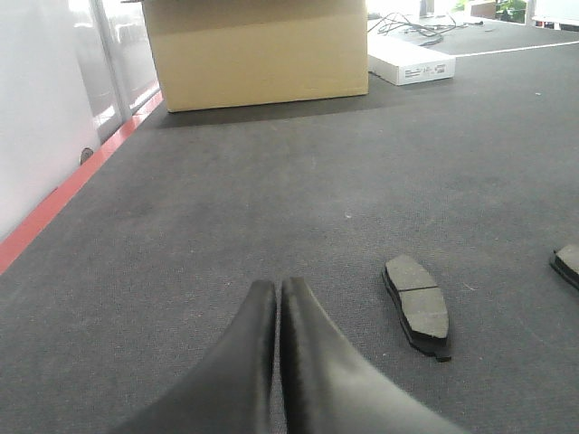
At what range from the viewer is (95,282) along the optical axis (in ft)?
1.44

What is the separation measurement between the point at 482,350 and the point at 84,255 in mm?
395

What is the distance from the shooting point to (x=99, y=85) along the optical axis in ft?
3.17

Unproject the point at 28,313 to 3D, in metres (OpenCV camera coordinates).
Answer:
(-0.224, 0.104, 0.405)

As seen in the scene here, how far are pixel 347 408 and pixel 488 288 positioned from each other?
0.35m

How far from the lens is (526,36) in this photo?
1.46 meters

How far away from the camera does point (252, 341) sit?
8.6cm

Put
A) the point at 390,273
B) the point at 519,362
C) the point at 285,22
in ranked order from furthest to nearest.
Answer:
the point at 285,22
the point at 390,273
the point at 519,362

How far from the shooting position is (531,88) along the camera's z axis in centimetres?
89.8

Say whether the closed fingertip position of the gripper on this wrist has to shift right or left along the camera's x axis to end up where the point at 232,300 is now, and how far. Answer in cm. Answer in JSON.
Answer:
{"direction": "left", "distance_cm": 4.0}

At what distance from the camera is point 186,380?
7.2 cm

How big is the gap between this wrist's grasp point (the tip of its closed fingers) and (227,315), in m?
0.26

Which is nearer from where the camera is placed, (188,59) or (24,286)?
(24,286)

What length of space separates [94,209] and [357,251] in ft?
1.18

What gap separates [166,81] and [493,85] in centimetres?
70.3

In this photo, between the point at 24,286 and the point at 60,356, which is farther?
the point at 24,286

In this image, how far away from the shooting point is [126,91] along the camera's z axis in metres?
1.09

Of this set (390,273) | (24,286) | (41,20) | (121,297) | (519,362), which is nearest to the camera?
(519,362)

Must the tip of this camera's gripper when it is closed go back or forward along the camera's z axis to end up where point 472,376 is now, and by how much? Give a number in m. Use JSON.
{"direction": "forward", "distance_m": 0.172}

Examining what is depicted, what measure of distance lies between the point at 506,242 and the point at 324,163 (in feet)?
0.95

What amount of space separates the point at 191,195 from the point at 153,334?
0.869ft

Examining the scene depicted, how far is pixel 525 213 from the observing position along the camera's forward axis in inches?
18.32

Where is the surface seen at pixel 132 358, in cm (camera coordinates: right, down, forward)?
(-11.0, 12.2, 34.0)

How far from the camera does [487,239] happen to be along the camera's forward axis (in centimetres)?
43.1

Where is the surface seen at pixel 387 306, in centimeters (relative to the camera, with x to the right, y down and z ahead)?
(8.8, 8.8, 35.9)

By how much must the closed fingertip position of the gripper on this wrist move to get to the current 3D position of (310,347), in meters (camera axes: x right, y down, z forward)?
(0.006, -0.002, -0.037)

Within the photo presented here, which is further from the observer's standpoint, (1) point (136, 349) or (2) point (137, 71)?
(2) point (137, 71)
